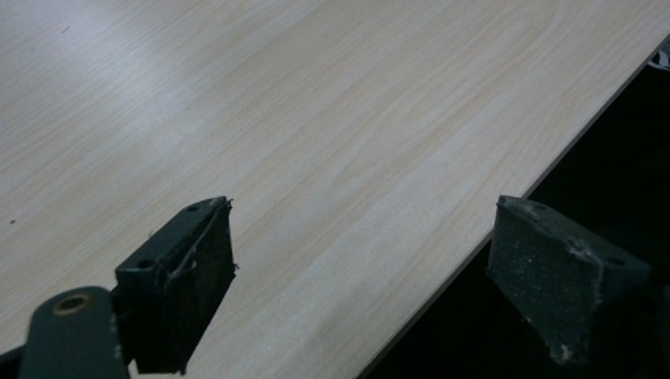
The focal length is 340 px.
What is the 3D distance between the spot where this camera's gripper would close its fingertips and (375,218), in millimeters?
39

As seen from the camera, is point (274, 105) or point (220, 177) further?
point (274, 105)

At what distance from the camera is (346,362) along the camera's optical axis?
0.403ft

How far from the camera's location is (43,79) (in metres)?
0.275

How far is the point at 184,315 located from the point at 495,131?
151 millimetres

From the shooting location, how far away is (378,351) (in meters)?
0.123

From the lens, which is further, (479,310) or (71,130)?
(71,130)

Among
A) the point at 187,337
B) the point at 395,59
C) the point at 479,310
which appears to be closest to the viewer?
the point at 187,337

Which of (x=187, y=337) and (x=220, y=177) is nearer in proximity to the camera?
(x=187, y=337)

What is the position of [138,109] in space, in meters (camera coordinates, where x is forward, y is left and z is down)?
(0.228, 0.131, -0.053)

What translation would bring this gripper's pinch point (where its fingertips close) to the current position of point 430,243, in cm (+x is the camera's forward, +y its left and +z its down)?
(2.7, -2.9, 1.6)

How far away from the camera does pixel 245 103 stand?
20.8 centimetres

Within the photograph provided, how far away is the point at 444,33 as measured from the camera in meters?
0.205

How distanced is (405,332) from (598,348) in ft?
0.231

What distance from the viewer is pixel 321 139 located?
180mm

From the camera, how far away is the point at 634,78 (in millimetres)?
163

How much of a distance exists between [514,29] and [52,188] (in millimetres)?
288

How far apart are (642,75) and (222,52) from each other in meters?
0.245

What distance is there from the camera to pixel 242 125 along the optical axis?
7.81 inches

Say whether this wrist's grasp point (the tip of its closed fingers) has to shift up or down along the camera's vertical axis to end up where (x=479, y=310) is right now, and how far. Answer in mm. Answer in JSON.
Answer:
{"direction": "down", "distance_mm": 37}

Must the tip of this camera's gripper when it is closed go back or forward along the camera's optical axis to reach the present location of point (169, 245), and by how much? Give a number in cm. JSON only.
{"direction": "back", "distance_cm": 4.3}

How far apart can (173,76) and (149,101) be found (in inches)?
1.00

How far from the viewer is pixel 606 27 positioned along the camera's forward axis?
182mm

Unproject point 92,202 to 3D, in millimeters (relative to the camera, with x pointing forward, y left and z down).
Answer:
(191, 135, 8)

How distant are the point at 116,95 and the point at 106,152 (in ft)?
0.183

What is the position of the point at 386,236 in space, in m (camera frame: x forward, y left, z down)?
(0.145, -0.022, 0.020)

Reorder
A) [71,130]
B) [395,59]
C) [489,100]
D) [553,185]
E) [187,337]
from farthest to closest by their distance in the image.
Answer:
[71,130]
[395,59]
[489,100]
[553,185]
[187,337]
